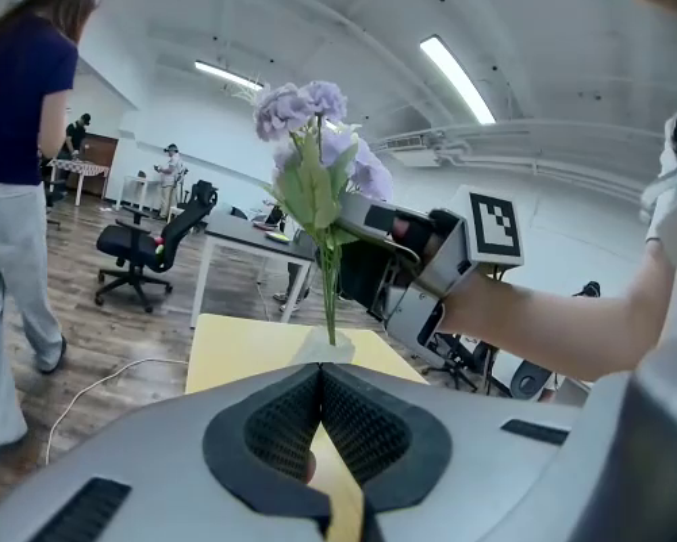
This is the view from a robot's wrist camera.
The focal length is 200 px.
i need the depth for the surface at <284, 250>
Around 1.54 metres.
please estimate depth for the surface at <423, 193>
Around 4.38 metres.
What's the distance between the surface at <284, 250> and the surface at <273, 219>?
Around 3.71 metres.
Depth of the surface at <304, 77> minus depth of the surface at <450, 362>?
Around 0.70 metres.
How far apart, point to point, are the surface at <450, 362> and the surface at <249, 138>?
Around 6.15 metres.
